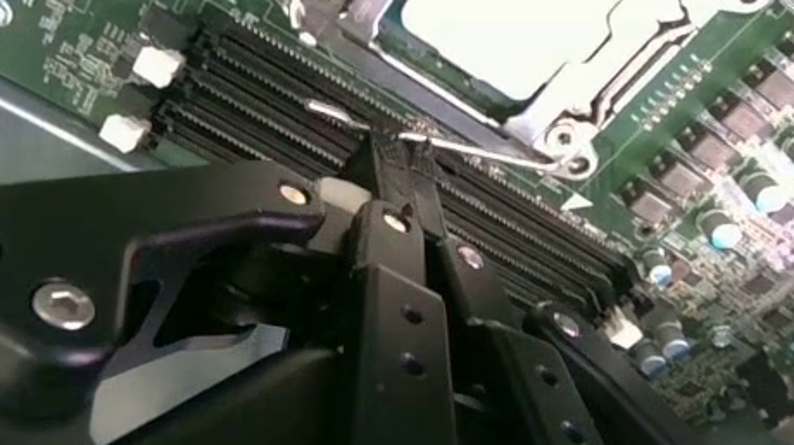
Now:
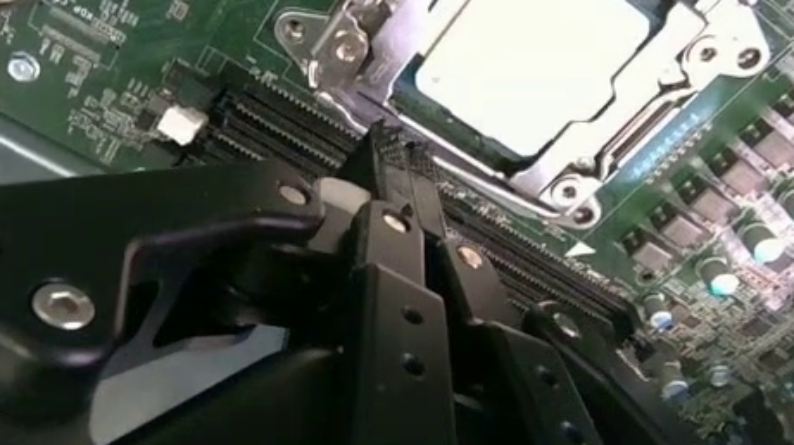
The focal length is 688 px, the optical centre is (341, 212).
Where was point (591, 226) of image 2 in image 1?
[587, 177]
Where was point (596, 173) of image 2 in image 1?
[592, 118]
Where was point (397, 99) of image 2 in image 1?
[383, 40]
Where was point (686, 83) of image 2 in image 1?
[685, 20]
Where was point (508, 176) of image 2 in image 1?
[500, 123]
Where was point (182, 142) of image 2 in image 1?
[159, 85]
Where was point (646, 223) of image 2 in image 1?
[645, 173]
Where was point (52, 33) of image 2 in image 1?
out of view
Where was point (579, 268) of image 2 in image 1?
[575, 222]
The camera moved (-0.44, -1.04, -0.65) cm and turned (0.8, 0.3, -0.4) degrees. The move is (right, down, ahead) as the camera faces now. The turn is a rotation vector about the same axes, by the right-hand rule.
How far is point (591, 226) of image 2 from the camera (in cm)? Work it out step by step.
Match in image 1: (587, 177)
Lens distortion: small
Corrected for the turn = (587, 177) rotated by (-0.8, -0.3, 0.4) degrees = (583, 188)
Parallax in y = 188 - 226 = -38 px
Pixels from centre = 188 - 212 = -24 px
Depth = (focal length × move down - pixels from centre × move ahead) / parallax = (688 × (-1.04) - (-24) × (-0.65)) / (-38) = (-715.52 - 15.6) / (-38) = -731.12 / (-38) = 19.2 cm
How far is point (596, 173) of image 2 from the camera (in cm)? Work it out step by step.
Match in image 1: (592, 118)
Lens distortion: small
Corrected for the turn = (592, 118) rotated by (-0.8, -0.3, 0.4) degrees = (588, 130)
Parallax in y = 130 - 173 = -43 px
Pixels from centre = 130 - 212 = -82 px
Depth = (focal length × move down - pixels from centre × move ahead) / parallax = (688 × (-1.04) - (-82) × (-0.65)) / (-43) = (-715.52 - 53.3) / (-43) = -768.82 / (-43) = 17.9 cm
